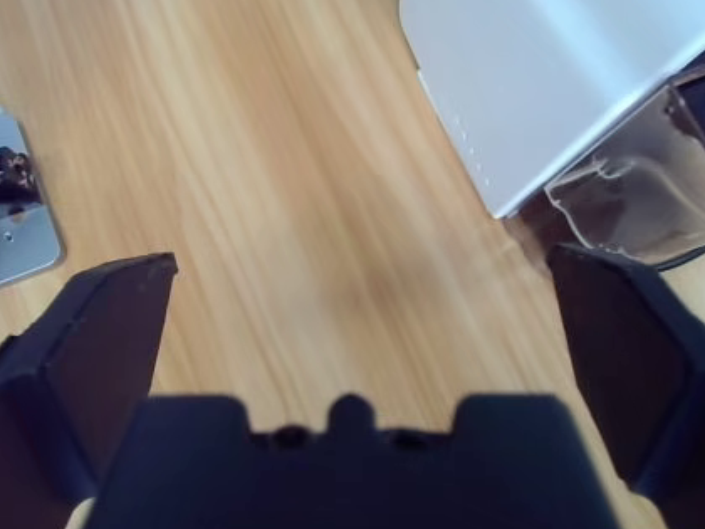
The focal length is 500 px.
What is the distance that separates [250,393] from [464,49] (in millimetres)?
247

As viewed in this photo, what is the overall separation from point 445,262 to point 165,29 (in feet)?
0.850

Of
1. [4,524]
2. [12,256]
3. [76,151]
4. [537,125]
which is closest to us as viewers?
[4,524]

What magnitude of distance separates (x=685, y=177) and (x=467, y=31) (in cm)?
15.1

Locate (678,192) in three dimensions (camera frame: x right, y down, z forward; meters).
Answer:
(0.135, -0.030, 0.207)

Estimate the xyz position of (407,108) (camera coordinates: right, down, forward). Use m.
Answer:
(0.039, -0.113, 0.364)

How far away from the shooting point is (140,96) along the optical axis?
0.347 meters

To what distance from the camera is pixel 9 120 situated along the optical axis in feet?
1.070

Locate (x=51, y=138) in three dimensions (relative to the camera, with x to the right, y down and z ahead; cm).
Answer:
(-20.1, -8.4, 33.4)

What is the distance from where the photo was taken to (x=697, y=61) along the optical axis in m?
0.191

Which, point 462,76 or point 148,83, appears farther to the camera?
point 148,83

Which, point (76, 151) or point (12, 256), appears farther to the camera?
point (76, 151)

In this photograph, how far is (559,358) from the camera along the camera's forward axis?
0.332 metres

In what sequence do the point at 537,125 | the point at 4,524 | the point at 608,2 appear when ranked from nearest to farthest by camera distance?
the point at 4,524 → the point at 608,2 → the point at 537,125

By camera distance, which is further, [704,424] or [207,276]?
[207,276]

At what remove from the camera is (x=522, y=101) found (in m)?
0.267

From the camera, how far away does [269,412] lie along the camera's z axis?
307mm

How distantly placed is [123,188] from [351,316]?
0.173m

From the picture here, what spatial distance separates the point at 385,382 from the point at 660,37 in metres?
0.226

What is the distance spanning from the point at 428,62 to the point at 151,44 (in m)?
0.196

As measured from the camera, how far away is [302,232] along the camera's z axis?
1.099 ft

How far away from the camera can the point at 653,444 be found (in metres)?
0.086

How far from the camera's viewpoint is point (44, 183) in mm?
326
